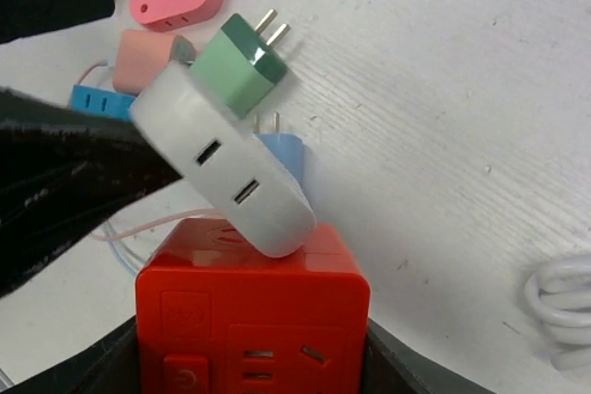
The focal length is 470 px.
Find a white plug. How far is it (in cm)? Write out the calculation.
Location: (230, 168)
Edges: (148, 86), (303, 240)
Size in pixels = √((303 − 148)² + (240 − 86)²) = 218 px
Actual size ≈ 5.2 cm
Depth = focal length × actual size ÷ size in pixels = 470 × 5.2 ÷ 218 = 11.2 cm
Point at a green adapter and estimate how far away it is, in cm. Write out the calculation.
Location: (239, 66)
Edges: (219, 31), (277, 83)
Size in pixels = √((277 − 219)² + (83 − 31)²) = 78 px
Actual size ≈ 4.5 cm
Depth = focal length × actual size ÷ size in pixels = 470 × 4.5 ÷ 78 = 27.1 cm
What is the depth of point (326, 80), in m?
0.276
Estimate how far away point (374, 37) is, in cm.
26.4
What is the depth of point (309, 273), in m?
0.114
